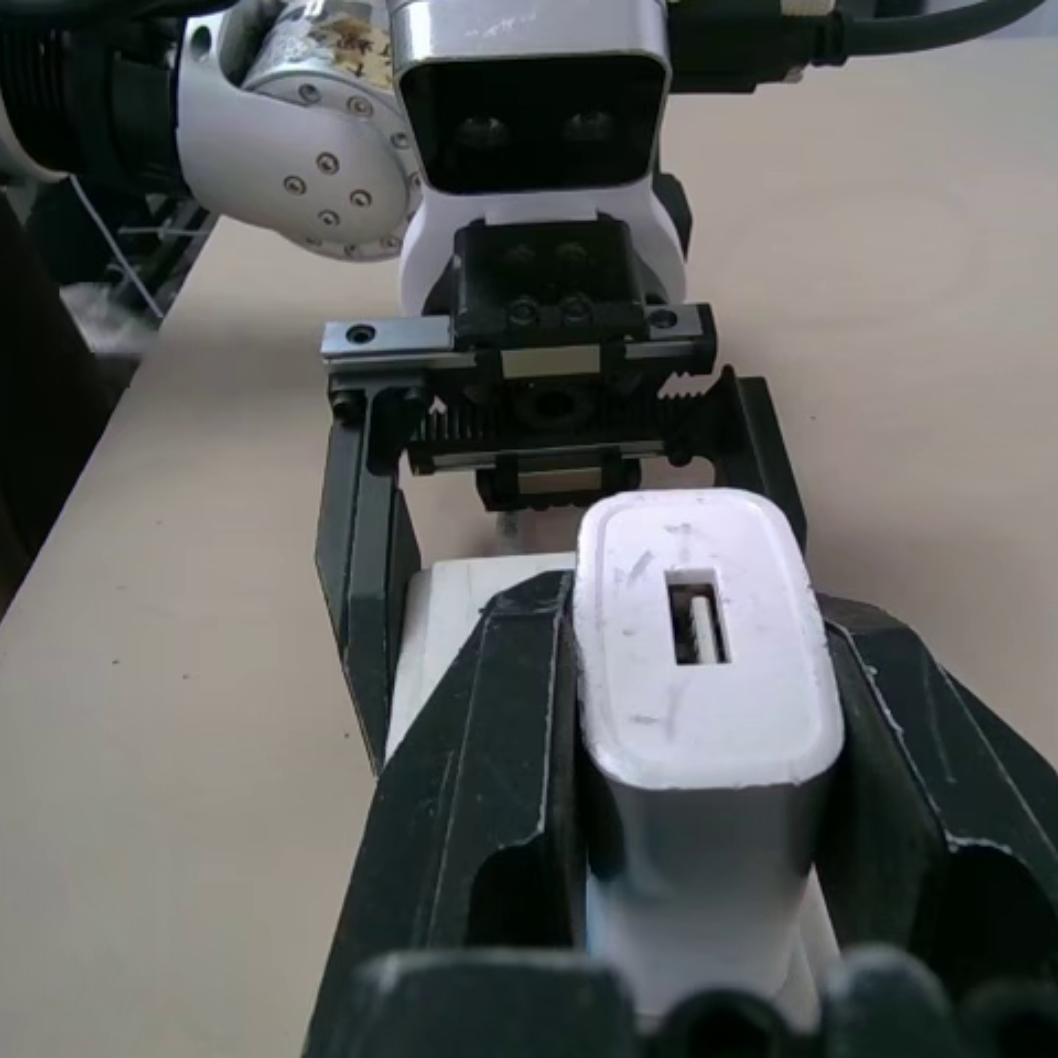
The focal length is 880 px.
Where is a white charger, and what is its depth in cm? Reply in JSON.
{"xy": [708, 695], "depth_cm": 7.4}
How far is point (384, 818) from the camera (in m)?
0.060
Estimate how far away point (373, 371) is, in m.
0.165
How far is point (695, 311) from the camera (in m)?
0.171
